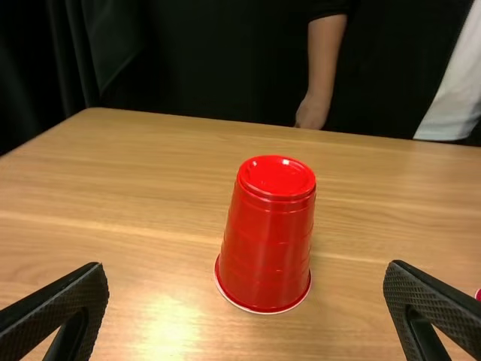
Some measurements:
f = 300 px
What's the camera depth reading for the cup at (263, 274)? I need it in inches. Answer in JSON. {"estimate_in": 9.3}
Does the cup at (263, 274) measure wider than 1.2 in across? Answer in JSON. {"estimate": true}
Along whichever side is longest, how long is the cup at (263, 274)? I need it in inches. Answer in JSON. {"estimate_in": 5.3}
